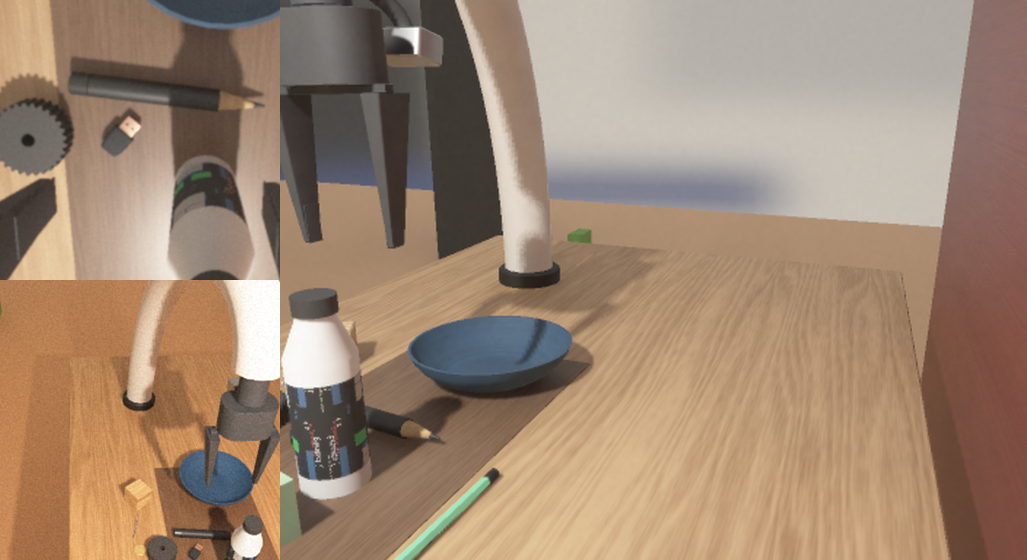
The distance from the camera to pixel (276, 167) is 307 mm.
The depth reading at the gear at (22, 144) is 304 mm.
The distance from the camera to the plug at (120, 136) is 305 mm.
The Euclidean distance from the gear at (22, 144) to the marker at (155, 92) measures 103 mm.
